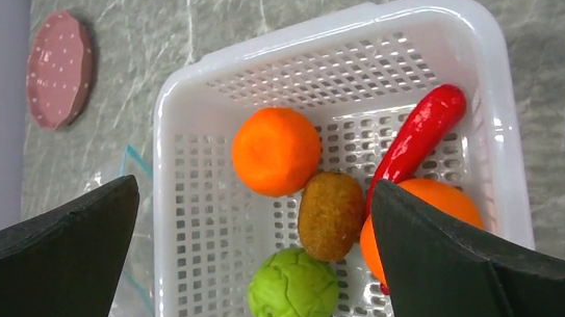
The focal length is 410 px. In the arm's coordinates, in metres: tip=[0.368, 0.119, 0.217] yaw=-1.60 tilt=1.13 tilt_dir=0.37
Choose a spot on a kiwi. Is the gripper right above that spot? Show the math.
Kiwi: pixel (331, 221)
Spot straight below the gripper: (433, 183)
Offset right in the image ≈ -0.056 m
Offset up in the image ≈ -0.028 m
Image right, in the arm's axes = (cos(yaw), sin(yaw)) = (cos(-1.60), sin(-1.60)) = (-0.029, -1.000)
Image up, in the arm's axes = (-sin(yaw), cos(yaw)) = (1.000, -0.029)
Move = offset right × image right + offset up × image up = -0.056 × (-0.029, -1.000) + (-0.028) × (1.000, -0.029) = (-0.026, 0.057) m
New position = tip + move = (0.368, 0.119) + (-0.026, 0.057) = (0.342, 0.176) m
Length of the move = √((-0.026)² + 0.057²) = 0.063 m
Lined up (within 0.02 m)? 0.063 ≥ 0.02, so no
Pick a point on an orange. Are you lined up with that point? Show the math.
Orange: pixel (277, 143)
Spot straight below the gripper: (433, 183)
Offset right in the image ≈ -0.097 m
Offset up in the image ≈ 0.031 m
Image right, in the arm's axes = (cos(yaw), sin(yaw)) = (cos(-1.60), sin(-1.60)) = (-0.029, -1.000)
Image up, in the arm's axes = (-sin(yaw), cos(yaw)) = (1.000, -0.029)
Move = offset right × image right + offset up × image up = -0.097 × (-0.029, -1.000) + 0.031 × (1.000, -0.029) = (0.034, 0.096) m
New position = tip + move = (0.368, 0.119) + (0.034, 0.096) = (0.402, 0.215) m
Length of the move = √(0.034² + 0.096²) = 0.102 m
Lined up (within 0.02 m)? 0.102 ≥ 0.02, so no
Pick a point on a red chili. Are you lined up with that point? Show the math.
Red chili: pixel (439, 111)
Spot straight below the gripper: (433, 183)
Offset right in the image ≈ 0.018 m
Offset up in the image ≈ 0.048 m
Image right, in the arm's axes = (cos(yaw), sin(yaw)) = (cos(-1.60), sin(-1.60)) = (-0.029, -1.000)
Image up, in the arm's axes = (-sin(yaw), cos(yaw)) = (1.000, -0.029)
Move = offset right × image right + offset up × image up = 0.018 × (-0.029, -1.000) + 0.048 × (1.000, -0.029) = (0.047, -0.019) m
New position = tip + move = (0.368, 0.119) + (0.047, -0.019) = (0.415, 0.100) m
Length of the move = √(0.047² + (-0.019)²) = 0.051 m
Lined up (within 0.02 m)? 0.051 ≥ 0.02, so no
